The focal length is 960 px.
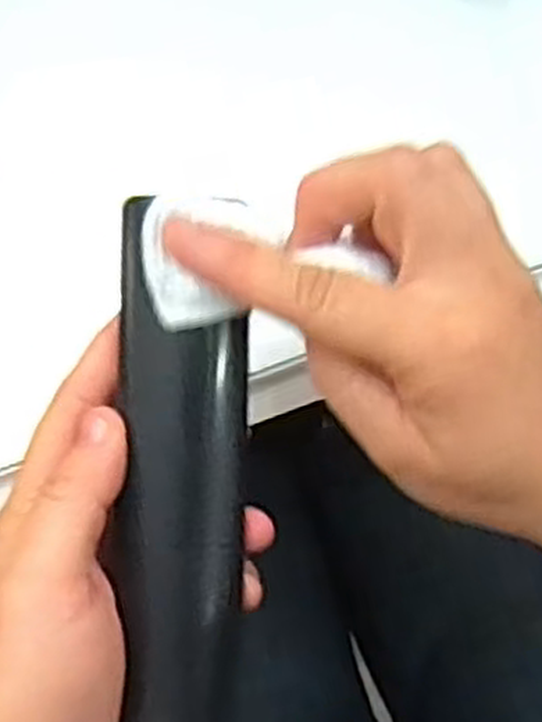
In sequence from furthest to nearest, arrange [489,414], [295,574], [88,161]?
[295,574]
[88,161]
[489,414]

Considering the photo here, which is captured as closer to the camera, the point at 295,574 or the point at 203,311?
the point at 203,311

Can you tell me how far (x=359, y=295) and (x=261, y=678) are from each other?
31.3 cm

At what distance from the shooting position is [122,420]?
0.904 feet

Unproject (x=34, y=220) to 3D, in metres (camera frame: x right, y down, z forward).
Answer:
(-0.097, -0.058, 0.401)

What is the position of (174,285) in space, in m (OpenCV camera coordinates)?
(-0.027, -0.021, 0.269)

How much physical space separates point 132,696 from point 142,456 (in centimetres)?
6.7

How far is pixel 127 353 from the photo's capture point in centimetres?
28.1

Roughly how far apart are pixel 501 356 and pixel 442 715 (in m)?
0.342

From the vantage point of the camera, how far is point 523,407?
25.9 cm

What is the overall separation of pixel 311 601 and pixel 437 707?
92 mm

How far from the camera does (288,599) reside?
52.3 cm

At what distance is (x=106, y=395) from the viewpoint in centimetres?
28.2

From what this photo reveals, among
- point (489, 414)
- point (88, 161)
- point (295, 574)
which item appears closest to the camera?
point (489, 414)

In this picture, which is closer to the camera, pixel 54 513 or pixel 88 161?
pixel 54 513

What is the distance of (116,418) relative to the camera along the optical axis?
0.275m

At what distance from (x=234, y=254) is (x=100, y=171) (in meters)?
0.171

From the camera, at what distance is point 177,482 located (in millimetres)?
283

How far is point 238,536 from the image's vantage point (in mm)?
283

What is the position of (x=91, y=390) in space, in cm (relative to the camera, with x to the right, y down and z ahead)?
(-5.2, 0.9, 28.2)

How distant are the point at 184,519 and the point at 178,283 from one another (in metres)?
0.070

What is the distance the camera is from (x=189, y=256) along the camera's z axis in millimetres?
265

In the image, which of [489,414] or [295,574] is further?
[295,574]
